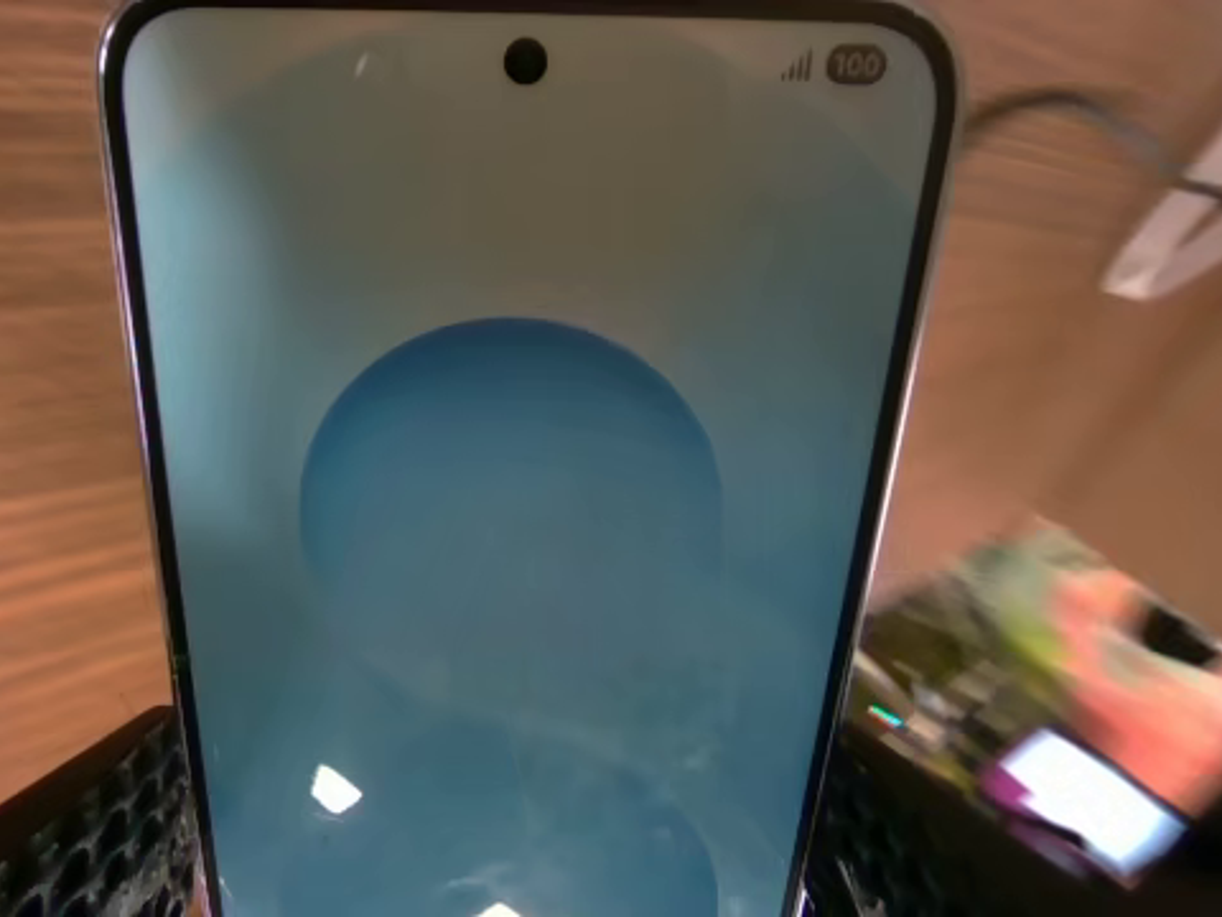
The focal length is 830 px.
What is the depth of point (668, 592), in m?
0.08
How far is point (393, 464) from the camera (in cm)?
8.0
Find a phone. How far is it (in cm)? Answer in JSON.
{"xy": [525, 233], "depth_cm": 7.2}
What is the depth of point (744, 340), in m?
0.07
